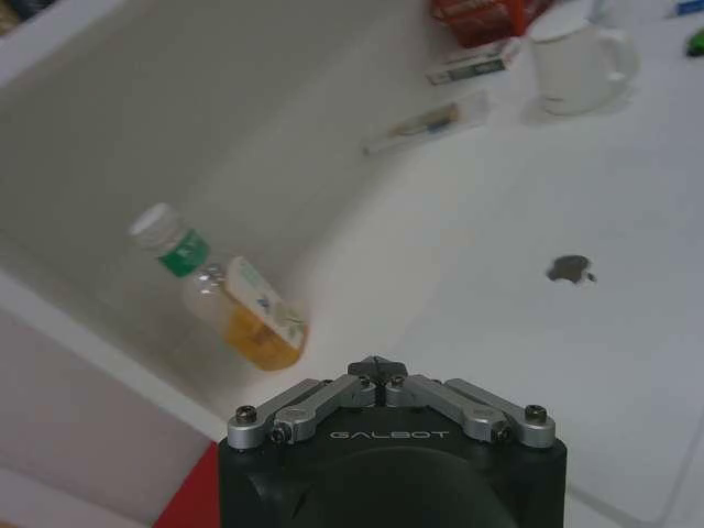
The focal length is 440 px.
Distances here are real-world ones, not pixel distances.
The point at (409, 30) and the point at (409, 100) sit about 125 millimetres from each other.
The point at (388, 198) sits 591 millimetres from the camera.
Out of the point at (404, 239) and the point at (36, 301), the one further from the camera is the point at (404, 239).
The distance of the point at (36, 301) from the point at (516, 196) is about 433 millimetres.
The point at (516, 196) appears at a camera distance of 454 millimetres.
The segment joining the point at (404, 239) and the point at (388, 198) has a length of 101 millimetres.
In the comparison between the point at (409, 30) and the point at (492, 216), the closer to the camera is the point at (492, 216).
